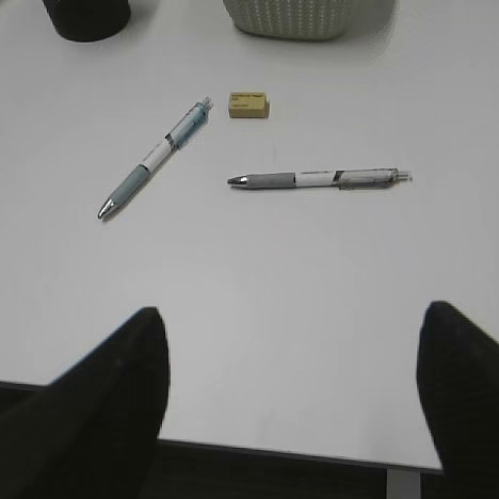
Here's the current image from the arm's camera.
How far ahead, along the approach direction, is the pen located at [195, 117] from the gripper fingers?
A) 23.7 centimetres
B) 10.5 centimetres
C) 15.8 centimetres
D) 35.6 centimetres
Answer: D
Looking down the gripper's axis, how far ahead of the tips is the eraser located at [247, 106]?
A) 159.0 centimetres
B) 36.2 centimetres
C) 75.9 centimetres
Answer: B
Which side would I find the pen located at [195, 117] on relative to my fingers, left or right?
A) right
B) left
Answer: B
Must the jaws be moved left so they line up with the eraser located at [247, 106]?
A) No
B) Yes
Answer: B
